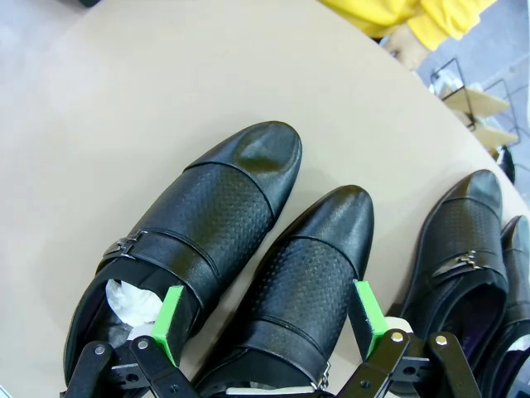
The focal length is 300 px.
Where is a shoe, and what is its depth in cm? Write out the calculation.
Pixel: (315, 258)
Endpoints: (255, 276), (343, 325)
Apparent size = sqrt((343 - 255)^2 + (325 - 276)^2) = 101 px
True size: about 7.7 cm
Distance from the camera = focal length * true size / apparent size = 300 * 7.7 / 101 = 22.9 cm
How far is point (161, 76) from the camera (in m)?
0.269
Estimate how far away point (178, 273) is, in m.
0.164
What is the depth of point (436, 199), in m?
0.297
